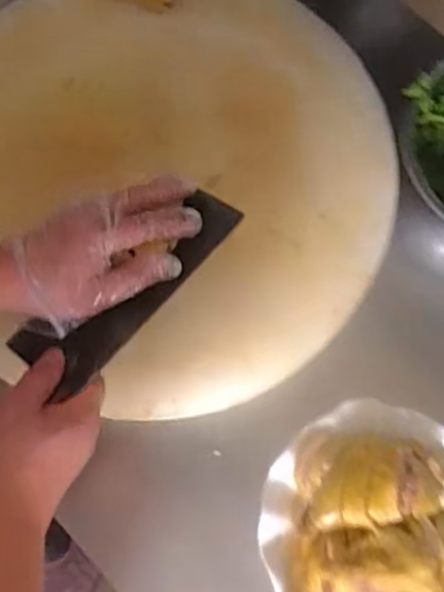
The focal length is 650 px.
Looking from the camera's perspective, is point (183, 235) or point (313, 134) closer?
point (183, 235)

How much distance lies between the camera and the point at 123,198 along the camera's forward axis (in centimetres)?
53.3

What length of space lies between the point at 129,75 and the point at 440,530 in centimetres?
51.6

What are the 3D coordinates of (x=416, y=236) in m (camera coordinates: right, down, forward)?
(0.215, -0.066, 0.705)

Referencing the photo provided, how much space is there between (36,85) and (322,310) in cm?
36.2

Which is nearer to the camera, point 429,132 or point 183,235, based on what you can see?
point 183,235

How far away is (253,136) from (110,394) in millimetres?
275

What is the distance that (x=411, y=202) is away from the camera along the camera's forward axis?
674mm

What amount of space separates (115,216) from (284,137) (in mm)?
195

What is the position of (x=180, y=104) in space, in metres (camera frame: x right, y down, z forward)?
(-0.040, -0.189, 0.635)

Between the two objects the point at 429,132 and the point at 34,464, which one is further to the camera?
the point at 429,132

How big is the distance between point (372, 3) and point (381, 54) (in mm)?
90

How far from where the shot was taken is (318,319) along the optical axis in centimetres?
59.1

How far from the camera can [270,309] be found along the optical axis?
0.589 meters

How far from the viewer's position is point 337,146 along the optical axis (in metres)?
0.613

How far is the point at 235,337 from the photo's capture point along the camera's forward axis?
1.927 feet

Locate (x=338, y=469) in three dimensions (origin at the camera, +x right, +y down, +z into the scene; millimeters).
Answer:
(102, 151, 569)

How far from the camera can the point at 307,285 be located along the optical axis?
59.0cm

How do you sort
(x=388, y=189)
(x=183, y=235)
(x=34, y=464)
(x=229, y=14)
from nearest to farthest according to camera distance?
(x=34, y=464), (x=183, y=235), (x=388, y=189), (x=229, y=14)

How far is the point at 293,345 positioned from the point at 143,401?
0.142m

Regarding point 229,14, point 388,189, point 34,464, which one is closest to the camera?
point 34,464

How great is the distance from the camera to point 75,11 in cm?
66.2

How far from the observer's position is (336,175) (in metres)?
0.606
